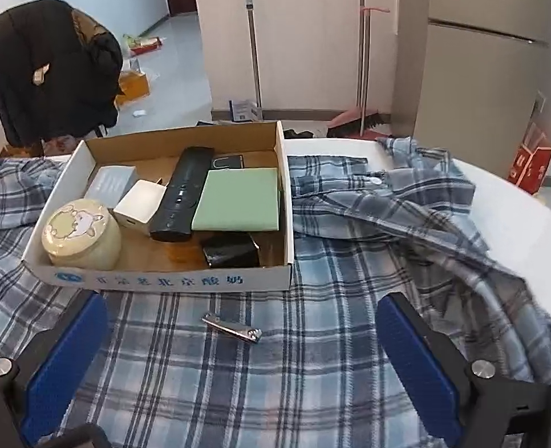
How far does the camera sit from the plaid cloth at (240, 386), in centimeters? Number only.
23.0

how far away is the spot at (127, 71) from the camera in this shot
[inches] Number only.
77.0

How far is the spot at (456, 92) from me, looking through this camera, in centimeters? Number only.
109.3

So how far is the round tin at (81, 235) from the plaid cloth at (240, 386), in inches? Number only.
7.0

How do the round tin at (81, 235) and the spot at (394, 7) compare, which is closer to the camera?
round tin at (81, 235)

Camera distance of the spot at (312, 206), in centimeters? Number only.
32.5

